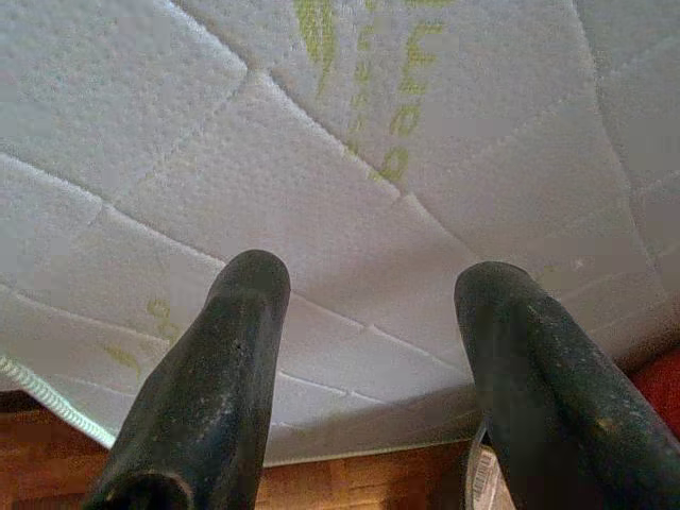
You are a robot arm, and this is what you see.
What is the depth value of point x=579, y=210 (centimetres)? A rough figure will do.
28 centimetres

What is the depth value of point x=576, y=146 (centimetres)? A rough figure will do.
23 centimetres

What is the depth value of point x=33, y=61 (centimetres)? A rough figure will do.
17 centimetres

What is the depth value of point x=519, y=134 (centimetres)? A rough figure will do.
22 centimetres

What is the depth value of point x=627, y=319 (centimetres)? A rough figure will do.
43 centimetres

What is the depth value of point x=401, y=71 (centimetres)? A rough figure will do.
19 centimetres

